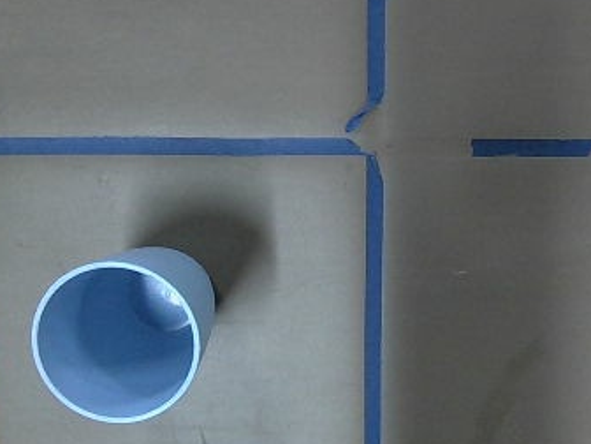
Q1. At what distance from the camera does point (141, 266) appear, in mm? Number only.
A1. 389

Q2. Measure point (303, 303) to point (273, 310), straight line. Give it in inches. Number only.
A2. 0.7

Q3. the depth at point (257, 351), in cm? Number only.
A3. 49.3

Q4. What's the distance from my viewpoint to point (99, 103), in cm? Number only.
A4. 47.7

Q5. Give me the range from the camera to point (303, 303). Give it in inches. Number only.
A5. 19.1

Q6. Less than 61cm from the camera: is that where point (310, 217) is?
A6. Yes.

